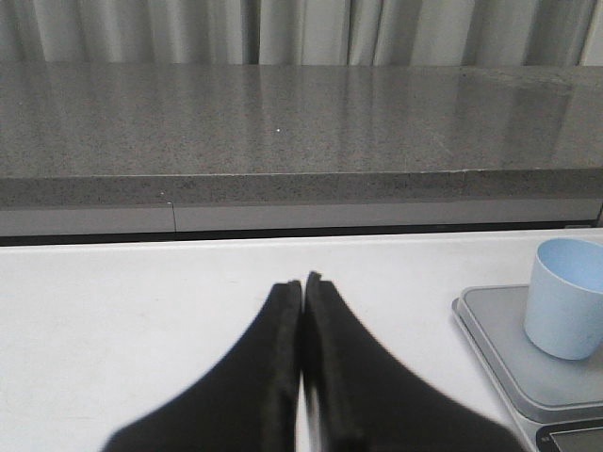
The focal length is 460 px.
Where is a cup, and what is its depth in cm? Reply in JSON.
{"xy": [568, 296], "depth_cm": 35.9}
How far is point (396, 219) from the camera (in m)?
0.628
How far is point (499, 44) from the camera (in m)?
1.176
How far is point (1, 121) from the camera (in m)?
0.704
